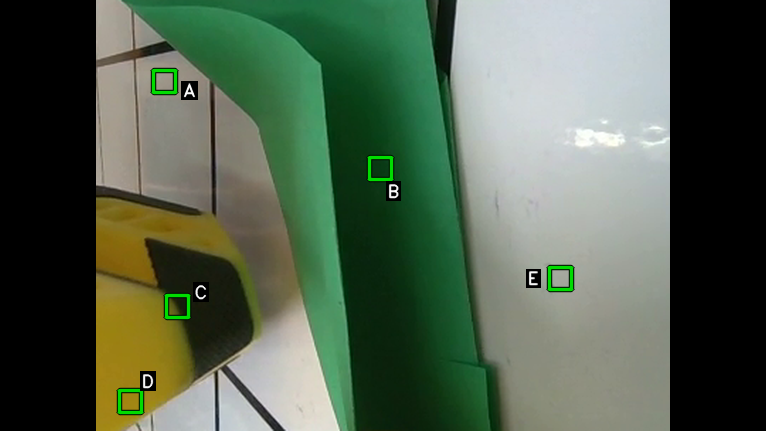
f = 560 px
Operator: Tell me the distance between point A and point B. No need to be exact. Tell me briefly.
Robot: Looks like 143 mm.
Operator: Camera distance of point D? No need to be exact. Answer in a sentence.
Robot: The camera is 77 mm from point D.
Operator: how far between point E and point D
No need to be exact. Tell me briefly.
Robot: Just about 62 mm.
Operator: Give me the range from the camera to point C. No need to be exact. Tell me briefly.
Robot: Roughly 81 mm from the viewpoint.
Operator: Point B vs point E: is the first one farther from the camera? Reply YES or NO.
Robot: YES
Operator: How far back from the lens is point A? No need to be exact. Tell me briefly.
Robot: Depth: 205 mm.
